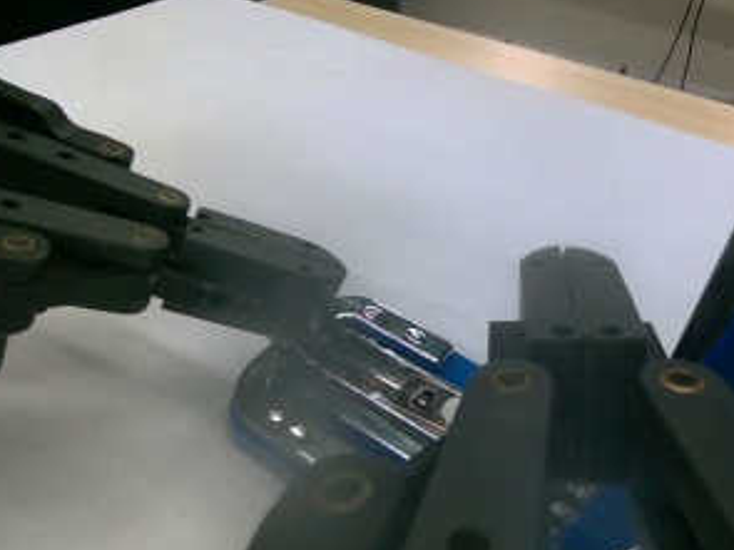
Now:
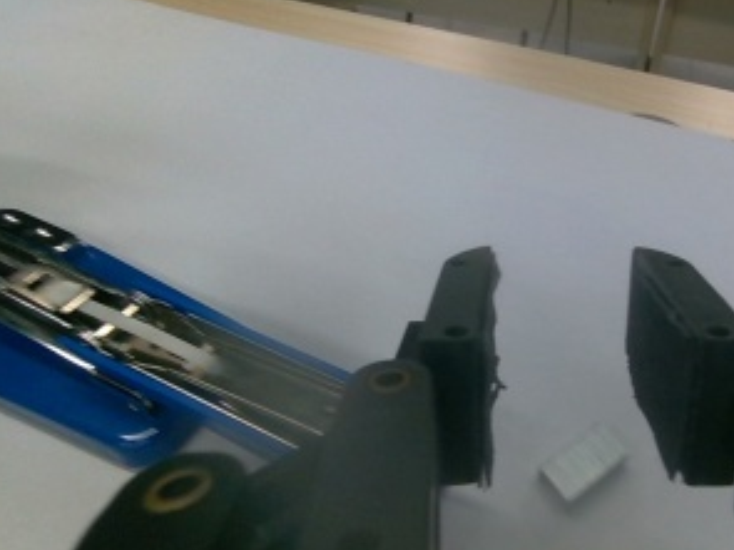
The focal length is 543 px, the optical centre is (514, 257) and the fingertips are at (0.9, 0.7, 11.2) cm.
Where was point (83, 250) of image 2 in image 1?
[453, 357]
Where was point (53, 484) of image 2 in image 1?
out of view
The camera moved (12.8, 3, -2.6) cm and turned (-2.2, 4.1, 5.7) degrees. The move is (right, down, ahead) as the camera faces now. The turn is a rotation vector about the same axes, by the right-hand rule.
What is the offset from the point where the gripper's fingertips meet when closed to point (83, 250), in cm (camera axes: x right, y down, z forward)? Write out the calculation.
In image 1: (453, 357)
Lens distortion: small
Corrected for the turn = (453, 357) rotated by (2.2, -4.1, -5.7) degrees = (423, 344)
Parallax in x = 423 - 83 = 340 px
Pixels from centre = 423 - 514 = -91 px
Depth = (focal length * move right - pixels from centre * move ahead) / parallax = (543 * 12.8 - (-91) * (-2.6)) / 340 = (6950.4 - 236.6) / 340 = 6713.8 / 340 = 19.7 cm
Right of the camera: about -15.8 cm
Down from the camera: about -0.3 cm
From the fingertips = (right, down, depth) - fingertips = (-15.8, -0.3, 19.7) - (0.9, 0.7, 11.2) = (-16.7, -1.0, 8.5) cm
Would closing now pinch that exact spot? no
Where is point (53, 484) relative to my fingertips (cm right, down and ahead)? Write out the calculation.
In image 1: out of view, so can't triangulate
Depth: about 14.9 cm
Right of the camera: about -12.8 cm
Down from the camera: about 6.3 cm
From the fingertips = (right, down, depth) - fingertips = (-12.8, 6.3, 14.9) - (0.9, 0.7, 11.2) = (-13.7, 5.6, 3.7) cm
Would closing now pinch that exact spot? no
